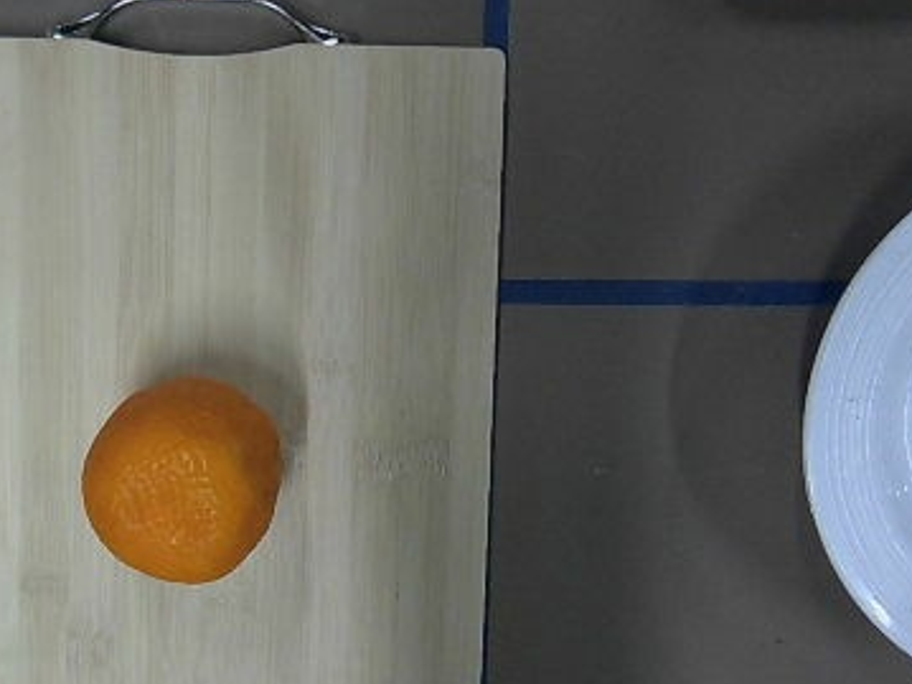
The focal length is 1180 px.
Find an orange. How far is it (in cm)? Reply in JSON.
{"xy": [181, 471], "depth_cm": 40.6}
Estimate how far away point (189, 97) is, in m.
0.46
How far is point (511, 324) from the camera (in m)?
0.47
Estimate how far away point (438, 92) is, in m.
0.46
